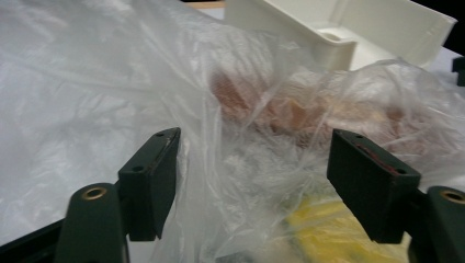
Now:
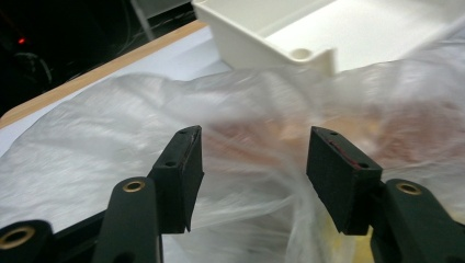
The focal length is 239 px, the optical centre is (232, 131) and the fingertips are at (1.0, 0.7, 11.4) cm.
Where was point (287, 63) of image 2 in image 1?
[320, 41]
